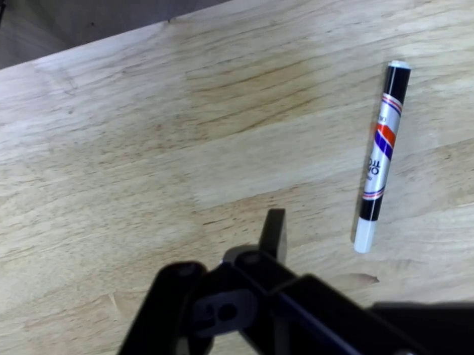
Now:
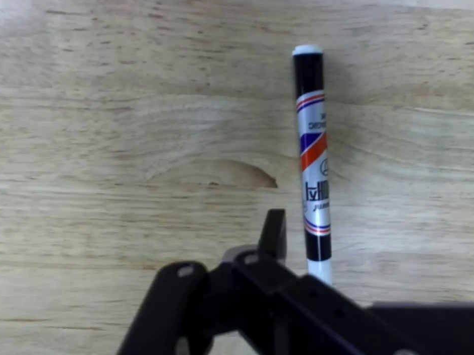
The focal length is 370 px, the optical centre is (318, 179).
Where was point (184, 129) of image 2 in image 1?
[309, 265]
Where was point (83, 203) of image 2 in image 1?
hidden
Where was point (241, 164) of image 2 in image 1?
[351, 274]
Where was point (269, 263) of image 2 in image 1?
on the gripper
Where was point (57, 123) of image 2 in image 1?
hidden
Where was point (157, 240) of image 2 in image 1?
hidden
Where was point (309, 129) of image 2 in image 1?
moved
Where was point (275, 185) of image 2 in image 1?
[377, 281]
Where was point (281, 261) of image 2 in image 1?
on the gripper
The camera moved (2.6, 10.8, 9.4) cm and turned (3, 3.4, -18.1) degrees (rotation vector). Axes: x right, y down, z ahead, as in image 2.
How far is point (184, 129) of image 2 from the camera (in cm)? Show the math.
Match in image 1: (309, 265)
Lens distortion: small
With the camera's turn undone = (309, 265) rotated by (-3, -3.4, 18.1) degrees = (257, 275)
Parallax in y = 275 − 129 = 146 px
Pixels from centre = 275 − 179 = 96 px
Depth = (focal length × move down − pixels from centre × move ahead) ÷ parallax = (370 × 10.8 − 96 × 9.4) ÷ 146 = (3996 − 902.4) ÷ 146 = 3093.6 ÷ 146 = 21.2 cm
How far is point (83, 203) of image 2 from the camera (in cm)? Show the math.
Match in image 1: hidden, so can't triangulate
Estimated depth ≈ 22.2 cm
